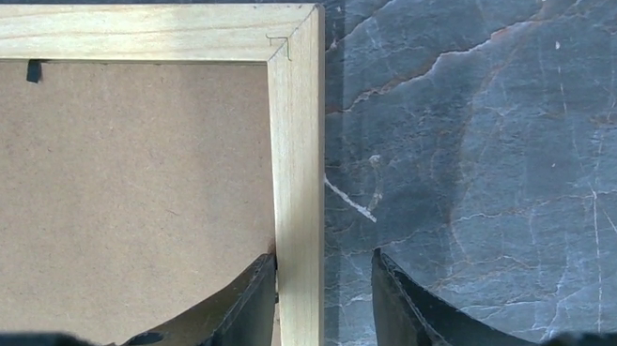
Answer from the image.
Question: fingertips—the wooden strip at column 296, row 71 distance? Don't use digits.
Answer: seven centimetres

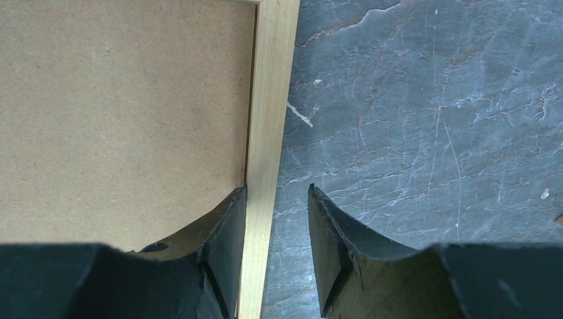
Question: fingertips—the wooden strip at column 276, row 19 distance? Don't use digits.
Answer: eight centimetres

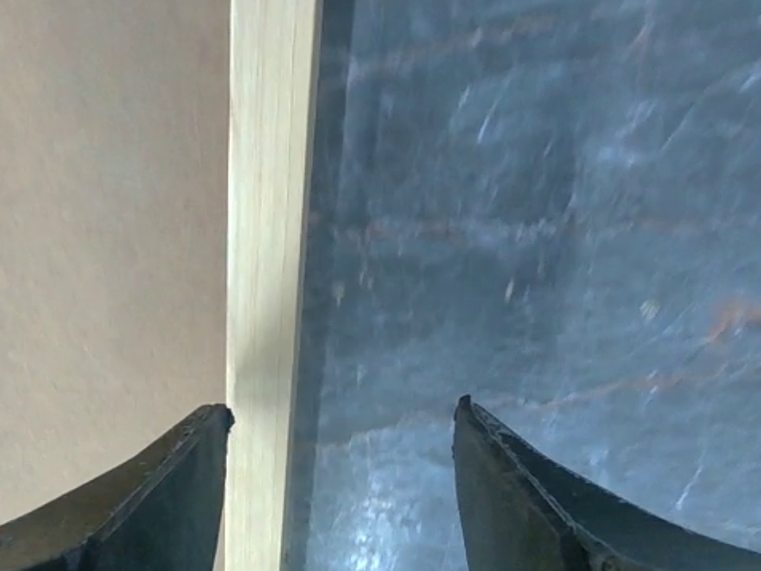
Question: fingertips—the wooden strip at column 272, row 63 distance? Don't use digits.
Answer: seven centimetres

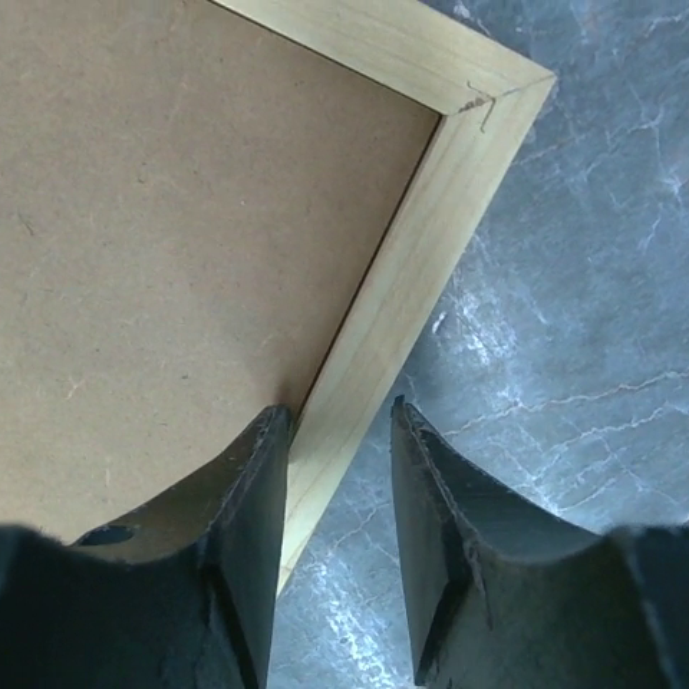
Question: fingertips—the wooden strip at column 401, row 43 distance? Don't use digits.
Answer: eight centimetres

